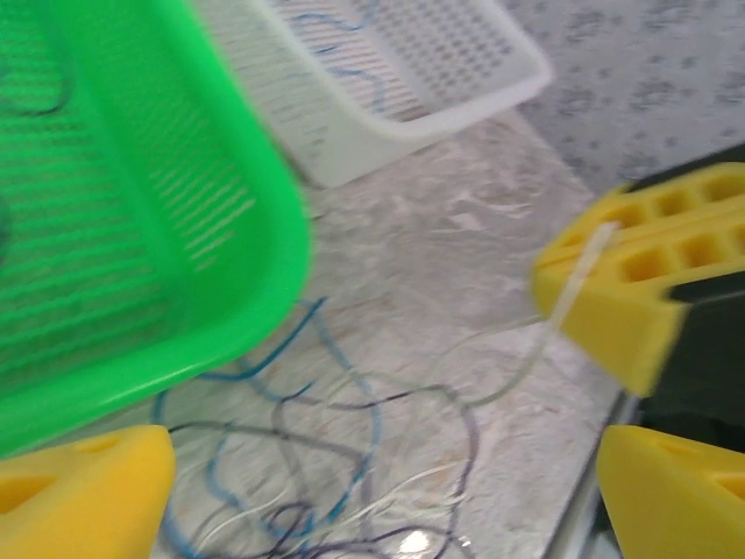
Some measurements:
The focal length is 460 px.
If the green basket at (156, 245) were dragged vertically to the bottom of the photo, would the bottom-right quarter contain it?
no

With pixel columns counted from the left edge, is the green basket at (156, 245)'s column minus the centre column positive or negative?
negative

